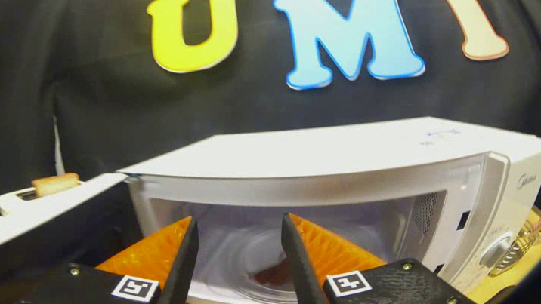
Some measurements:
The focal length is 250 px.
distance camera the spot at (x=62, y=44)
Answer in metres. 0.593
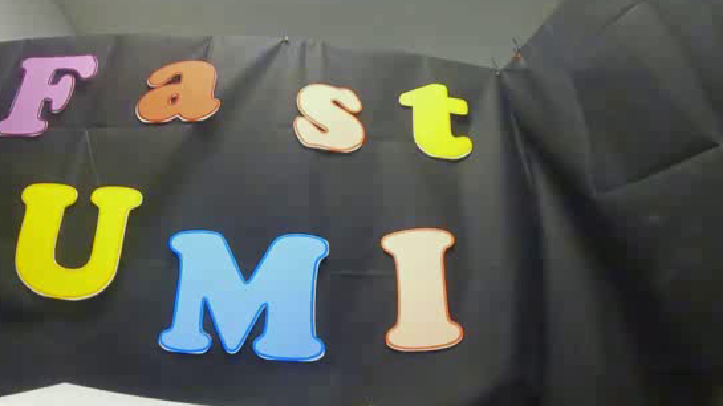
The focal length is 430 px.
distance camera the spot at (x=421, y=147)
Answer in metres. 1.088
